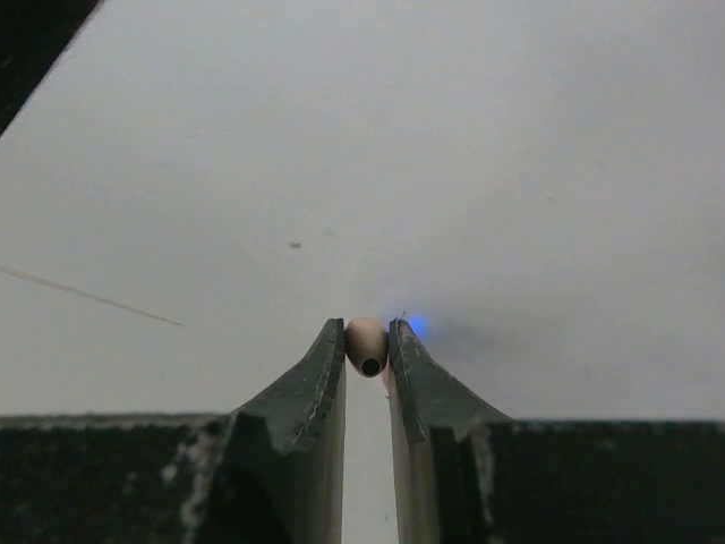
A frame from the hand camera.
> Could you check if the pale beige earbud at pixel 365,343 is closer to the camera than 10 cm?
No.
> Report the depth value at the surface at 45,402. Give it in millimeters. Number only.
158
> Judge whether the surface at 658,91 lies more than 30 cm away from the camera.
No.
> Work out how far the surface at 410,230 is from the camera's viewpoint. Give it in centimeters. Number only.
15.7
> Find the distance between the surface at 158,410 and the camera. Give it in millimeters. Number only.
162
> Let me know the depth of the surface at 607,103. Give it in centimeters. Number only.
15.5
